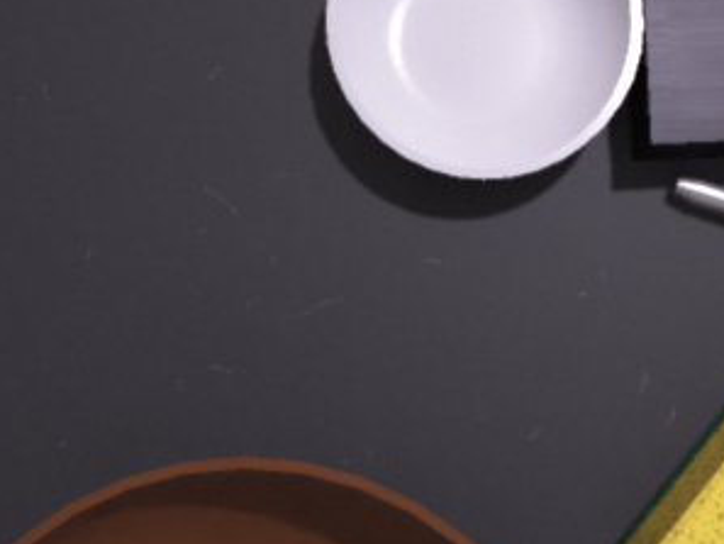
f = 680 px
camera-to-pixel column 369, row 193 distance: 9 in
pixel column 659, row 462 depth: 8 in
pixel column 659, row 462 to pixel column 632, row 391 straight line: 1 in
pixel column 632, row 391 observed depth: 9 in
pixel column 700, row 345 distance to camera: 9 in
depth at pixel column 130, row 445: 9 in
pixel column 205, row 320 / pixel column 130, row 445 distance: 2 in
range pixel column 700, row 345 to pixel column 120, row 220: 8 in
